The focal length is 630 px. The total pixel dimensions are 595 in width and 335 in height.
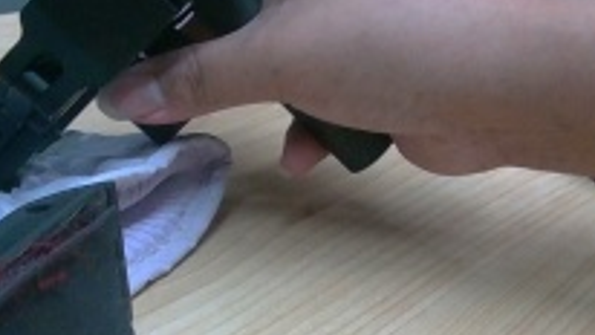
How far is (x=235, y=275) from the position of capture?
8.36 inches

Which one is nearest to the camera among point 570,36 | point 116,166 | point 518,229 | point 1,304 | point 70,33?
point 1,304

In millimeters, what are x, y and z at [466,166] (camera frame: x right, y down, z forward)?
(55, 0, 197)

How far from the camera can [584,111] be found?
160mm

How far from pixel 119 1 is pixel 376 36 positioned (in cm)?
7.0

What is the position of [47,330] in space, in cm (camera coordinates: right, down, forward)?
(-2.7, 1.8, 7.2)

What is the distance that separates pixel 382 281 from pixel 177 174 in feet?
0.266

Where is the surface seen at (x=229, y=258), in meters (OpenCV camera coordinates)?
(-0.023, 0.032, 0.221)

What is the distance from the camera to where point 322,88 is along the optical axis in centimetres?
18.6

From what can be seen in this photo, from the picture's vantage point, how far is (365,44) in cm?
17.6

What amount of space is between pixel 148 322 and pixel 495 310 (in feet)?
0.355

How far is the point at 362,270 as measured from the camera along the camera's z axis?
0.215 m

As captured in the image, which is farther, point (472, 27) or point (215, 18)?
point (215, 18)

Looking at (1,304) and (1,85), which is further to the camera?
(1,85)

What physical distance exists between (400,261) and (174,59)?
0.102m

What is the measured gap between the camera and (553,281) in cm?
20.9

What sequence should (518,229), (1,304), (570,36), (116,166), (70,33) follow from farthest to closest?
(518,229) > (116,166) > (70,33) > (570,36) > (1,304)

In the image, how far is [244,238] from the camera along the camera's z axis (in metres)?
0.232

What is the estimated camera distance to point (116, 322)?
3.48 inches

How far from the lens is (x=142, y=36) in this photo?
179 mm

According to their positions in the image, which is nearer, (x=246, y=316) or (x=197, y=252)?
(x=246, y=316)

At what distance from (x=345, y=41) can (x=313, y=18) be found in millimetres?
12

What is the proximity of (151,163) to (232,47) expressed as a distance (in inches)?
1.90
